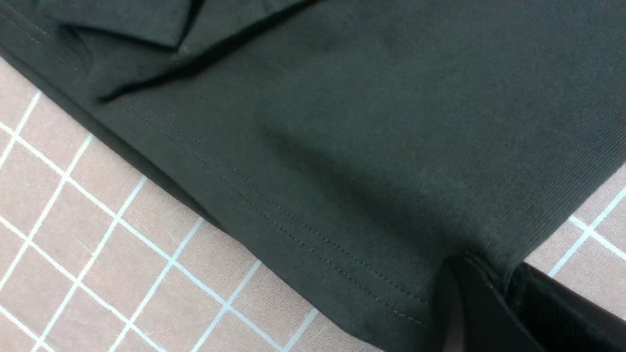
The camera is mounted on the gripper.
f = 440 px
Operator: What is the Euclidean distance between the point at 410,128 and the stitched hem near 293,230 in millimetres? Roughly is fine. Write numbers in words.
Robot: seventy millimetres
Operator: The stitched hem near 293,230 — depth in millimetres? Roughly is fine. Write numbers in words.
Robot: two hundred four millimetres
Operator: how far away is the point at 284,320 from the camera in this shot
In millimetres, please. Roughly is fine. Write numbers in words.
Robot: two hundred forty-three millimetres
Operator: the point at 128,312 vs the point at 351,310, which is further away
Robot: the point at 128,312
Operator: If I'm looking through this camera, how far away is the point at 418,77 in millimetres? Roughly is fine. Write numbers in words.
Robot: one hundred ninety-six millimetres
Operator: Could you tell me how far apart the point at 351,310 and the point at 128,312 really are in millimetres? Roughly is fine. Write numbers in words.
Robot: one hundred forty-one millimetres
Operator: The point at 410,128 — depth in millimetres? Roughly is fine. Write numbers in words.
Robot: one hundred ninety-three millimetres
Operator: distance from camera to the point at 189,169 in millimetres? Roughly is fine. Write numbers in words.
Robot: two hundred nineteen millimetres
